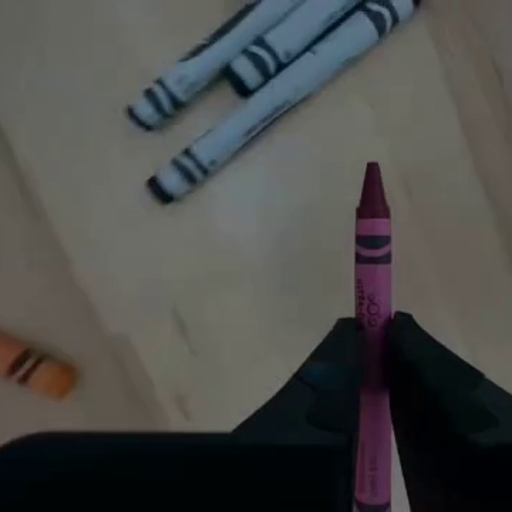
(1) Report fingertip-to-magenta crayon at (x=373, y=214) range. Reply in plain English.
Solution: About 3.1 centimetres from the magenta crayon at (x=373, y=214).
